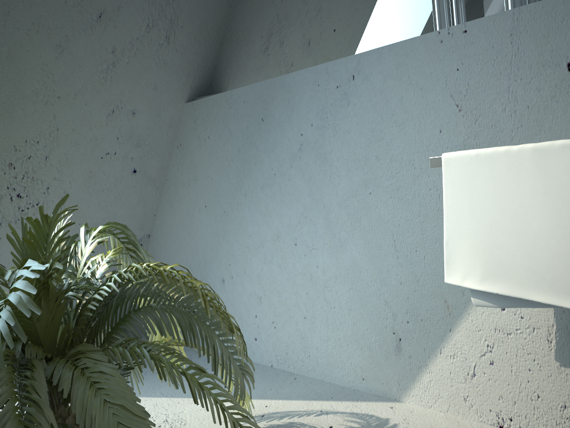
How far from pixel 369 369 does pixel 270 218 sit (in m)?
0.71

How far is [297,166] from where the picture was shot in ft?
6.27

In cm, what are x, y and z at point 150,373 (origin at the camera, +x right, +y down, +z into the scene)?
(-63, 75, 232)

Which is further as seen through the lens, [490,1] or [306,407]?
[306,407]

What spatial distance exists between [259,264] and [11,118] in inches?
43.5

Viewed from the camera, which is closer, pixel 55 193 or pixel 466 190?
pixel 466 190

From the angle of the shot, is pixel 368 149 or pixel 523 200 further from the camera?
pixel 368 149

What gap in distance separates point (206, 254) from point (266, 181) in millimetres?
581

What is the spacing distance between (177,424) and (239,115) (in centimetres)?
123

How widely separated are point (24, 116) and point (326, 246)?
1.22m

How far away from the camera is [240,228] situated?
2.20 metres

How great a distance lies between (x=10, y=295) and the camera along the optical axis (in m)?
0.88

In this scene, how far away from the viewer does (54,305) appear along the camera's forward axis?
1165mm

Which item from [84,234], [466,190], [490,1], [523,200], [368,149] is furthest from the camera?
[84,234]

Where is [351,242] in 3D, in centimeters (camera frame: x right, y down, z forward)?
(24, 10, 180)

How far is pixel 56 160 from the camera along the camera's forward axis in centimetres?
202

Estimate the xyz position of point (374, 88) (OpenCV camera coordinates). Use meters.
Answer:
(0.30, -0.41, 1.63)

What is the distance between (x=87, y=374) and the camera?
40.8 inches

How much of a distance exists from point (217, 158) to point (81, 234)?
36.1 inches

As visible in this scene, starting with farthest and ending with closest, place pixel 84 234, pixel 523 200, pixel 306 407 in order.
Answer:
pixel 84 234, pixel 306 407, pixel 523 200

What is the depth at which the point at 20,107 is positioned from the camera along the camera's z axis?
5.86 feet

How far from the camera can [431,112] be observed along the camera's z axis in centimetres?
151

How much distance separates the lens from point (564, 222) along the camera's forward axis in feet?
3.70
